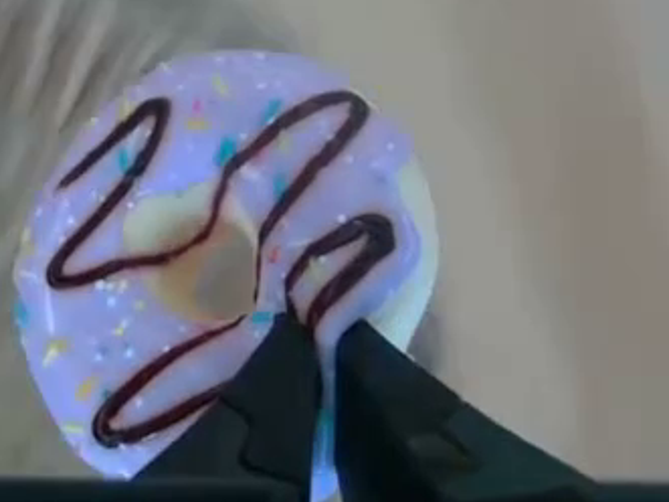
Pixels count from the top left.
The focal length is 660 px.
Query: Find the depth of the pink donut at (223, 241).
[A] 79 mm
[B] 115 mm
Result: [B]
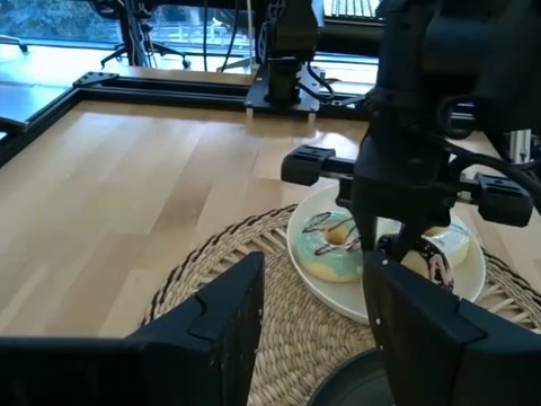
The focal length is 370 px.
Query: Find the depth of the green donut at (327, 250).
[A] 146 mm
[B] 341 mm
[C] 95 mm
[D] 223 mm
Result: [B]
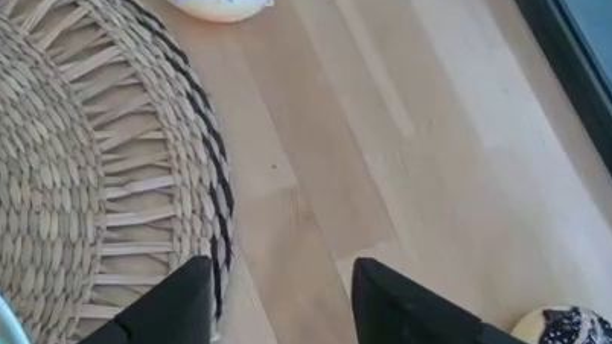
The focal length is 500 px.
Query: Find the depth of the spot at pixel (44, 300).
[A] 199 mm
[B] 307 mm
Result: [A]
